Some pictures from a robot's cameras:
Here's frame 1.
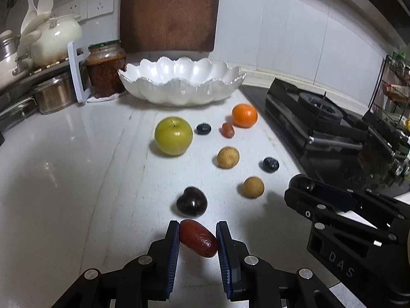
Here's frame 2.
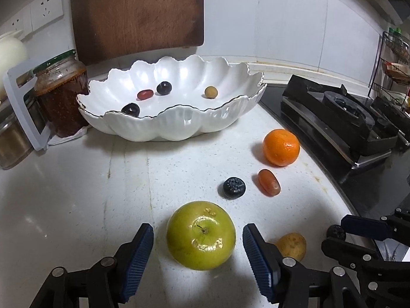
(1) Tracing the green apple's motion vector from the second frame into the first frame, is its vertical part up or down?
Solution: up
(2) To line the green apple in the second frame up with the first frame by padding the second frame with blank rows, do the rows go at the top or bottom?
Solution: bottom
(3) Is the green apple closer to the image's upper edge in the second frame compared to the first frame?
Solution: no
